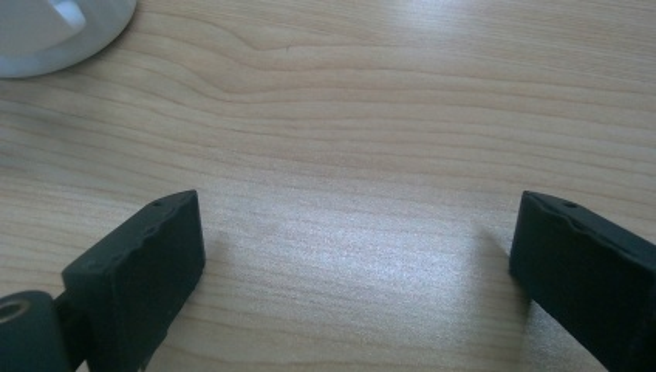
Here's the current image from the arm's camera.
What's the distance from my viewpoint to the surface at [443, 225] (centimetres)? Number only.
10.6
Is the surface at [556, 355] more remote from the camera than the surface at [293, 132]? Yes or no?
No
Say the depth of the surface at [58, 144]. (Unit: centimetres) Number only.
11.9
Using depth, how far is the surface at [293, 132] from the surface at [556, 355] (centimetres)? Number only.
10.3
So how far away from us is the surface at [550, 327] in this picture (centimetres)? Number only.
9.3
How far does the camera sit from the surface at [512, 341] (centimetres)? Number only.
9.1
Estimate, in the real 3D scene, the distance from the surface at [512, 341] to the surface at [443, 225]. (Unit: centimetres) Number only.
3.6
